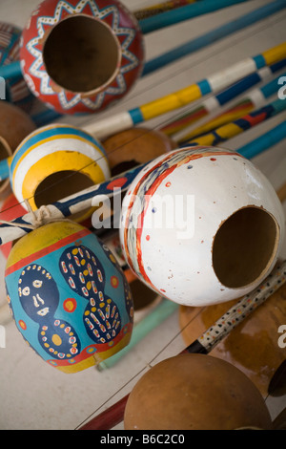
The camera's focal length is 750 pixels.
**need distance the brown unpainted gourd at pixel (194, 397) to the painted gourd at pixel (68, 295)
[A] 6 inches
[B] 4 inches
[C] 10 inches**
A

**will need to grip the painted gourd at pixel (68, 295), how wide is it
[A] 4 inches
[B] 2 inches**
A

